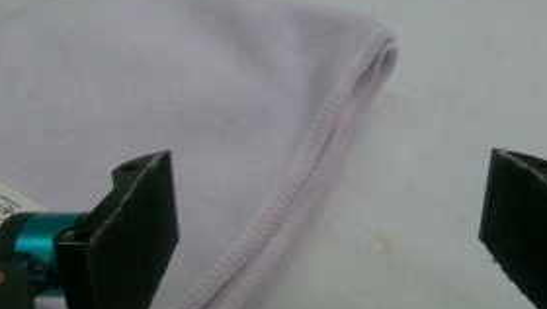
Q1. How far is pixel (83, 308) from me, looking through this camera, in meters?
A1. 0.064

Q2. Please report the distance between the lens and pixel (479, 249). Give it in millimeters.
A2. 171

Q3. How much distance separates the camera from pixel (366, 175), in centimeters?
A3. 19.8

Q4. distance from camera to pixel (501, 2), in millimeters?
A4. 304

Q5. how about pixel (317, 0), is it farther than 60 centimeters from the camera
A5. No.

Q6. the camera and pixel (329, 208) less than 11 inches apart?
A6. Yes.

